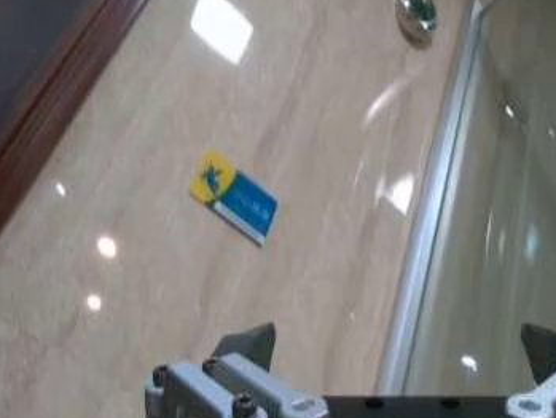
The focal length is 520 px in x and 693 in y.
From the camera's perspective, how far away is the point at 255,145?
2.672ft

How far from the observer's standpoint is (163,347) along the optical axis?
2.292 ft

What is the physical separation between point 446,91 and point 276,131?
377mm

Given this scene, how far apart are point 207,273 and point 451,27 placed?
653 mm

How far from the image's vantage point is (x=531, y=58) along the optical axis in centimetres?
101.5

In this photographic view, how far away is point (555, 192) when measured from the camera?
900mm

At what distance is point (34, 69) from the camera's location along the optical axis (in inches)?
31.98

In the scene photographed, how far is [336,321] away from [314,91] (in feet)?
0.96

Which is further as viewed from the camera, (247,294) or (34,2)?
(34,2)

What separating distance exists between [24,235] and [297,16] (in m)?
0.48

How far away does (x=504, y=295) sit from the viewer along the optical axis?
800 mm

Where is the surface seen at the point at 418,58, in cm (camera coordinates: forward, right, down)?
(98.0, 27.5, -22.2)

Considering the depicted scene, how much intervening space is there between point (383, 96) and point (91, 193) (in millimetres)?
493

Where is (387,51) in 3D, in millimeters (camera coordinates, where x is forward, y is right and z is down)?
(955, 208, -224)

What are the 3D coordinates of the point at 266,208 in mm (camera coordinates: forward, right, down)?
(795, -14, -2)

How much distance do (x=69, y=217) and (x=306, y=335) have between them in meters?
0.33

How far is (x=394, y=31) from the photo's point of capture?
977 mm

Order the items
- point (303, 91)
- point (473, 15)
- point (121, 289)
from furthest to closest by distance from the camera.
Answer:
point (473, 15) → point (303, 91) → point (121, 289)

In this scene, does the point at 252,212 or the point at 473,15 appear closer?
the point at 252,212

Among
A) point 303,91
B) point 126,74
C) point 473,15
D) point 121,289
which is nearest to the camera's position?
point 121,289

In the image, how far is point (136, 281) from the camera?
2.325 feet

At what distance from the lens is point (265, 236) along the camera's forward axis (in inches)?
30.79
